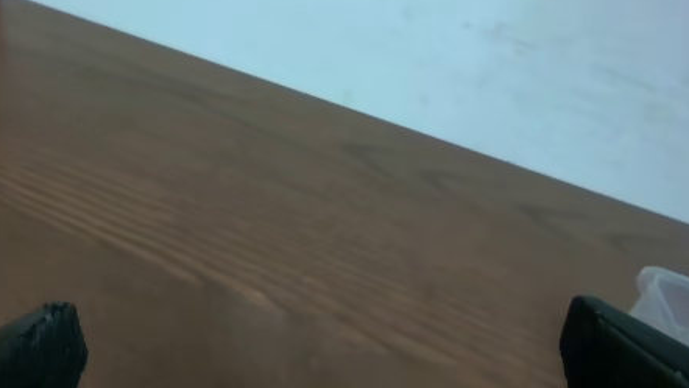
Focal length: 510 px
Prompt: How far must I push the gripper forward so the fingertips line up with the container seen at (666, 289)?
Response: 16.1 centimetres

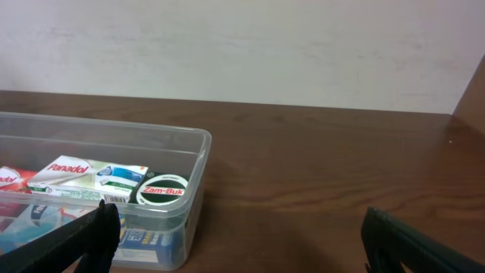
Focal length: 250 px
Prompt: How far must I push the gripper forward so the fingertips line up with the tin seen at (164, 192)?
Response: 14.7 centimetres

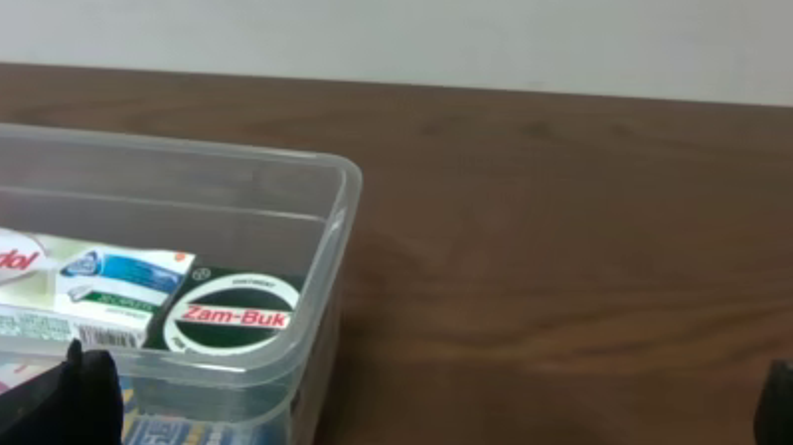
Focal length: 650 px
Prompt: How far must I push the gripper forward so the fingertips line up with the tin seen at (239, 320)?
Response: 14.6 centimetres

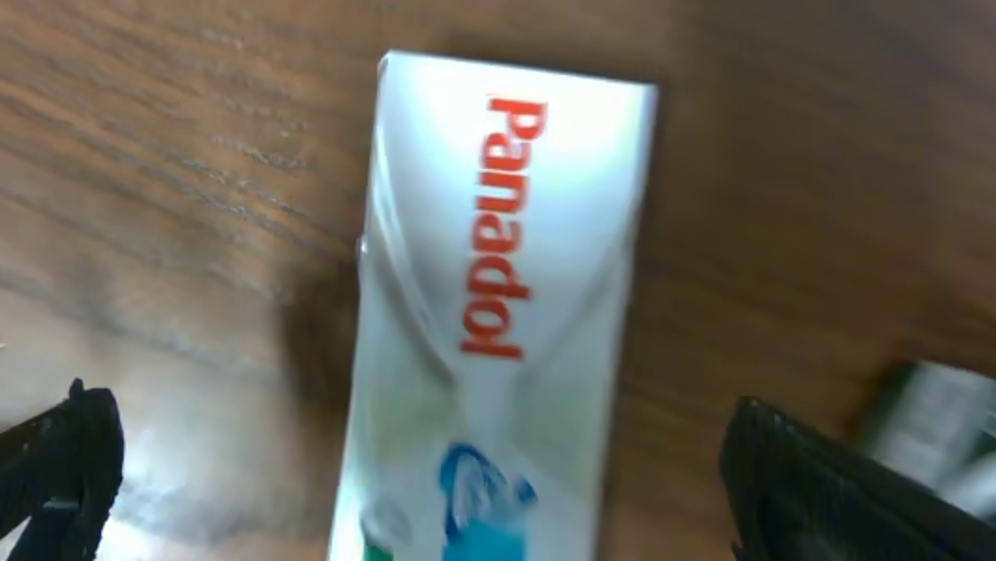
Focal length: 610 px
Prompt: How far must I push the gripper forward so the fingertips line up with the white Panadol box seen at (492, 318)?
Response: 2.3 centimetres

